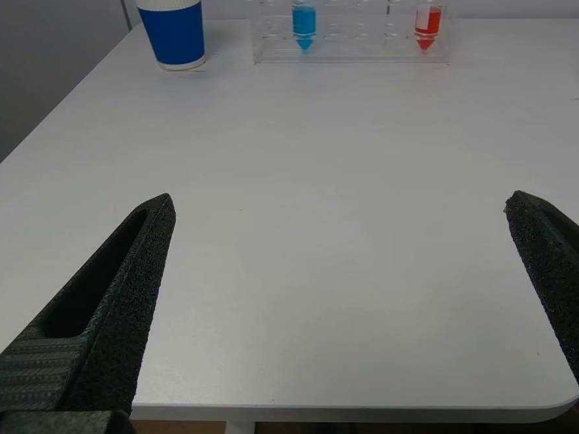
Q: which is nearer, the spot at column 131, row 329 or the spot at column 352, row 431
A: the spot at column 131, row 329
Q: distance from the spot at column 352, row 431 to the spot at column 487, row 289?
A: 119 mm
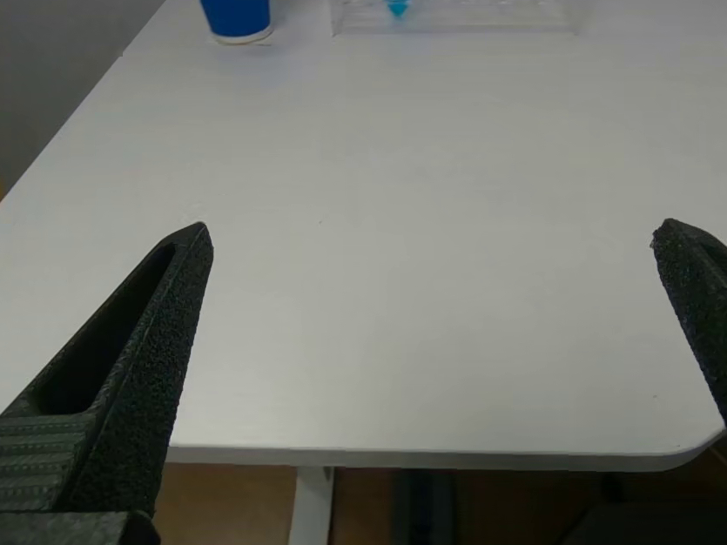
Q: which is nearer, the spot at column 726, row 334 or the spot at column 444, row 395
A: the spot at column 726, row 334
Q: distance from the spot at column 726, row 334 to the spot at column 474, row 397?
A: 186 mm
